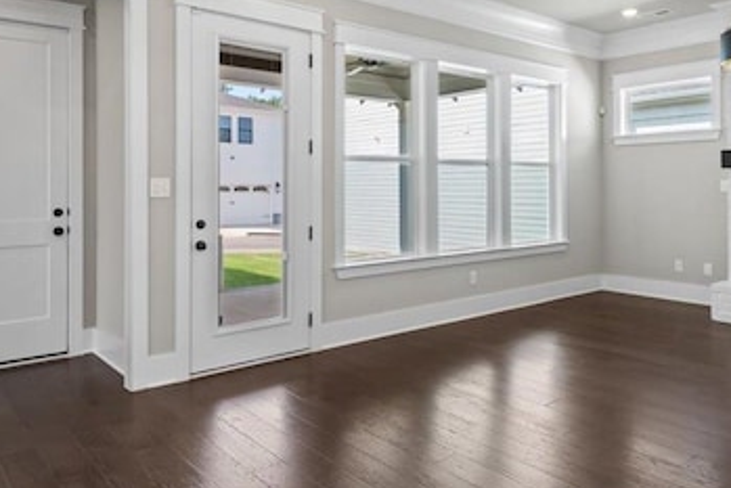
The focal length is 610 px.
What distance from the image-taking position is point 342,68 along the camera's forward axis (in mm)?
4762

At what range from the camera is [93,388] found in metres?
4.04

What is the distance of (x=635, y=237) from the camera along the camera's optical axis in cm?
683

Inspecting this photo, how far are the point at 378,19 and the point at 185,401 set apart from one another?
3.25m

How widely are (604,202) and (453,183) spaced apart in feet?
7.98

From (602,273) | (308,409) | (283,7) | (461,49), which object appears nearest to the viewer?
(308,409)

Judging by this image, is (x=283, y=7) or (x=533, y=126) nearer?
(x=283, y=7)

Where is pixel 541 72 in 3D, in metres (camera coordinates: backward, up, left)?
(-6.27, 1.84, -1.89)

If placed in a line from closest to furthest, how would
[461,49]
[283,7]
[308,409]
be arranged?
[308,409] < [283,7] < [461,49]

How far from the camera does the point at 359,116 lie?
501 cm

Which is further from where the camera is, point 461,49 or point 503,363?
point 461,49

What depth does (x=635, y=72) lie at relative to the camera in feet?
21.8

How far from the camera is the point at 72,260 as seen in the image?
468 centimetres

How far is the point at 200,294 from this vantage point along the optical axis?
13.7 ft

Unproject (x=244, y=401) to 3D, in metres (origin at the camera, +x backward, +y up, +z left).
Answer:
(-3.76, -0.91, 0.70)

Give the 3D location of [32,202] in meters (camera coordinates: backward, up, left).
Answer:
(-4.48, 0.32, 2.35)

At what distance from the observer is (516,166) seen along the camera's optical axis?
6278mm

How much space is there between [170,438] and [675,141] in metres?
5.73

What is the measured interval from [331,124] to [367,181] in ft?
2.00

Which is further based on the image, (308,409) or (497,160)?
(497,160)

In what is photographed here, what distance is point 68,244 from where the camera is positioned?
4662 mm

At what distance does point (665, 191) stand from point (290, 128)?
171 inches

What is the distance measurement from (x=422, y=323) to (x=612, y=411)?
2.20 m
